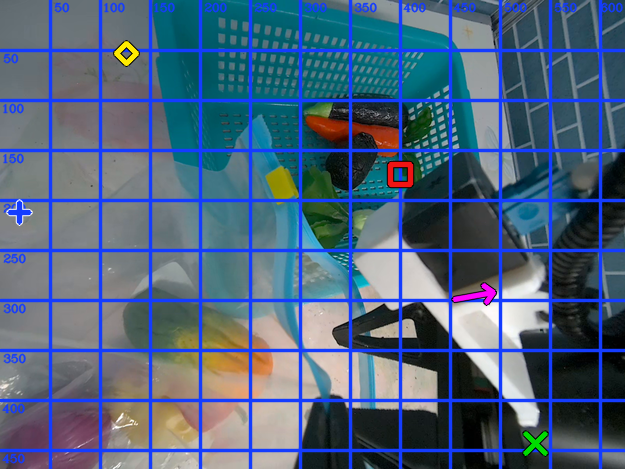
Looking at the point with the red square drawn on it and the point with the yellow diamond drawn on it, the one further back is the point with the red square drawn on it.
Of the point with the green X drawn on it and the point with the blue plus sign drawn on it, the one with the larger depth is the point with the blue plus sign drawn on it.
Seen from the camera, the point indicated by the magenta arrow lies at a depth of 7.2 centimetres.
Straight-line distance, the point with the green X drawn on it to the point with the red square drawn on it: 36.9 centimetres.
